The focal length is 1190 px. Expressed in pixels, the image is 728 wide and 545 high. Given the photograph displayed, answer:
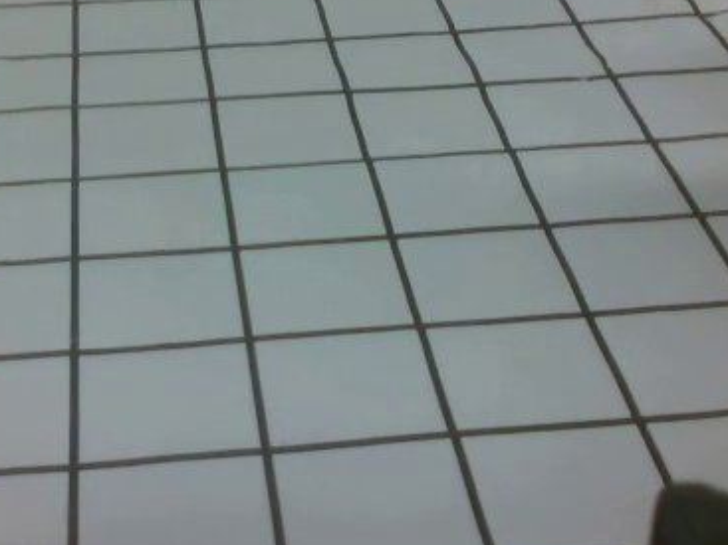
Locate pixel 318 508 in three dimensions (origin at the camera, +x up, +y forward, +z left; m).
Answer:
(-0.055, 0.279, 0.011)

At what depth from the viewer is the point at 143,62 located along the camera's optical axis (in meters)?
0.410

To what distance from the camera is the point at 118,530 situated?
10.57 inches

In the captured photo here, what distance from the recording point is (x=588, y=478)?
0.967 feet

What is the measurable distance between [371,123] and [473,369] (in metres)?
0.110

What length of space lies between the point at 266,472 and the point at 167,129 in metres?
0.141

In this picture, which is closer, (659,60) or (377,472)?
(377,472)

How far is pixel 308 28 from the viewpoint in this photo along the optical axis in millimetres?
436

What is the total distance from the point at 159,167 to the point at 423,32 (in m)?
0.125

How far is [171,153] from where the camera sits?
0.373 metres

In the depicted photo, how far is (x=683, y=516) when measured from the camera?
10.9cm

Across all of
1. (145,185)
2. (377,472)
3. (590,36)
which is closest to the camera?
(377,472)

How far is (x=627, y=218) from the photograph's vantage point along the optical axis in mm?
370

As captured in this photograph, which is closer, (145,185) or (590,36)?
(145,185)

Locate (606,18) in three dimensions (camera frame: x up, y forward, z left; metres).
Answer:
(0.095, 0.459, -0.090)

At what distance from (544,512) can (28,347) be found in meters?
0.135

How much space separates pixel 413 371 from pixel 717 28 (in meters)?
0.220

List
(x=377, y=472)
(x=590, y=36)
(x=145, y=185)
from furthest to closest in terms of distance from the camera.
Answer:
1. (x=590, y=36)
2. (x=145, y=185)
3. (x=377, y=472)

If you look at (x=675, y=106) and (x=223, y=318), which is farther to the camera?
(x=675, y=106)

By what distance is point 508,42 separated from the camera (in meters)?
0.440

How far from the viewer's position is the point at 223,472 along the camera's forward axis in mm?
283

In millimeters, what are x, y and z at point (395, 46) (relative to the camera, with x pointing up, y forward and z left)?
(82, 432, -11)

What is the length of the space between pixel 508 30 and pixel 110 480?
0.245 m
